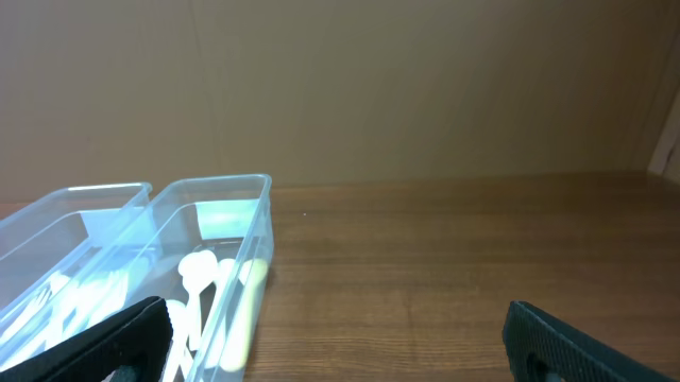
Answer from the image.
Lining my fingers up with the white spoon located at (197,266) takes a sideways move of 16.6 centimeters left.
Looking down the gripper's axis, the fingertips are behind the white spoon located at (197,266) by 25.7 centimeters.
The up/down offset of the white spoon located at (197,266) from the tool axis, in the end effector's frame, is 17.9 centimeters down.
